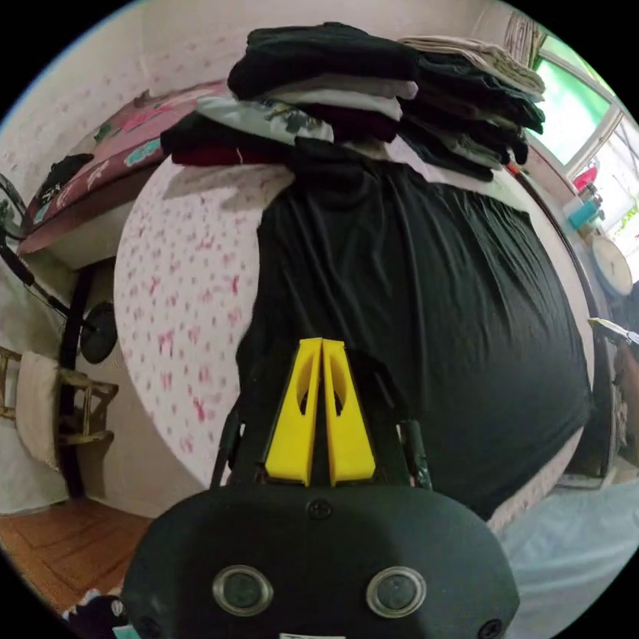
quick q: the spot at pixel (466, 379) under 51 cm from the cam? (Y/N) Answer: Y
The spot at pixel (192, 469) — depth in cm? Number only. Answer: 16.0
depth of the spot at pixel (255, 279)
In cm, please. Number only. Answer: 24.3
Is the gap between the camera and the spot at pixel (169, 233) smaller than 50 cm? (Y/N) Answer: Y
Depth reading at the spot at pixel (205, 239) in cm? Number only. Answer: 26.0
I want the one farther from the camera, the spot at pixel (279, 155) or the spot at pixel (144, 259). Answer: spot at pixel (279, 155)
Checking: how far is the spot at pixel (169, 233) from the spot at pixel (255, 279) in cm? Number only. Answer: 17.1
